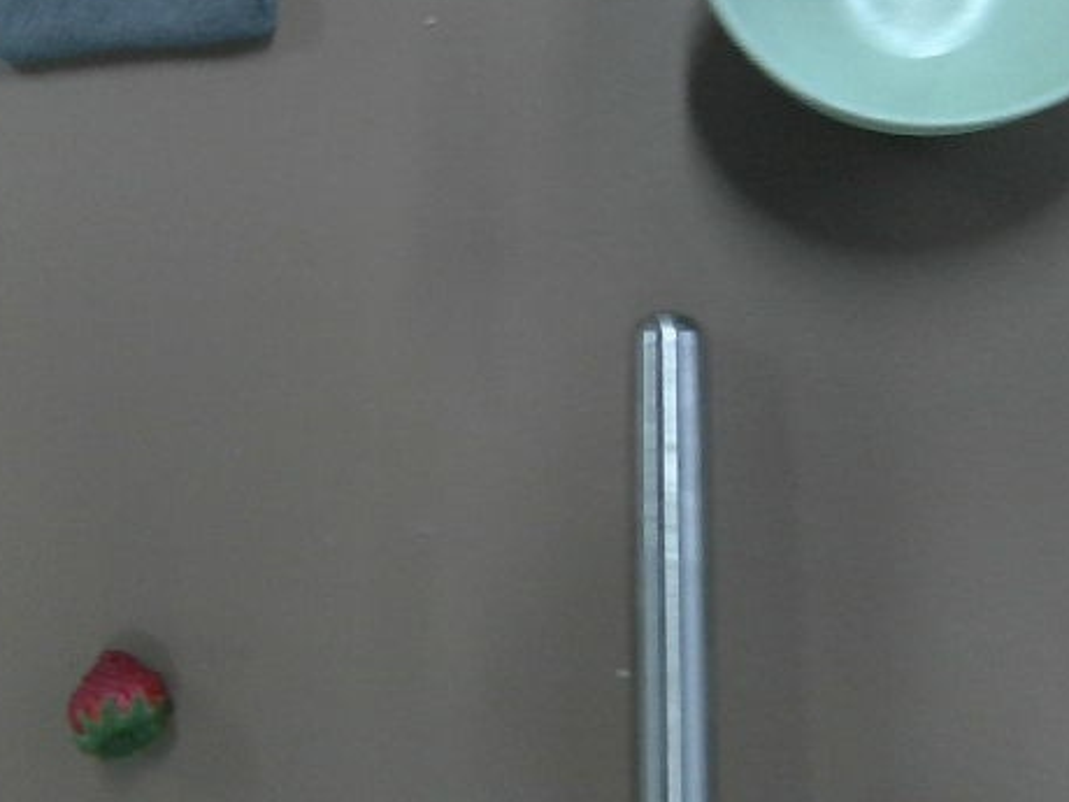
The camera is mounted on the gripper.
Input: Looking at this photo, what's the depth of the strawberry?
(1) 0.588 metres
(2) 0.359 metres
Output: 2
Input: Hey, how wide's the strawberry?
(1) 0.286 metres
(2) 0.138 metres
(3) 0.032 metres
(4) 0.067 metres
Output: 3
